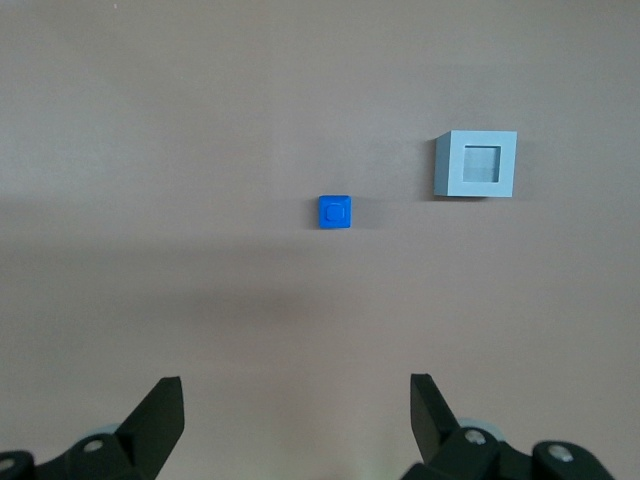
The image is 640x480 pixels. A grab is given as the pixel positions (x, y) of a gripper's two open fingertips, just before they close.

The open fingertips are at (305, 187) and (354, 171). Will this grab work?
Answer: No

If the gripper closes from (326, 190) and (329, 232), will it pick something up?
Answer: Yes

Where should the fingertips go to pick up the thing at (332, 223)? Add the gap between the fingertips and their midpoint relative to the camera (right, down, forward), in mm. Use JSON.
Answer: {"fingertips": [[313, 212], [357, 211]], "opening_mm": 66, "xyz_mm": [16, -43, 580]}

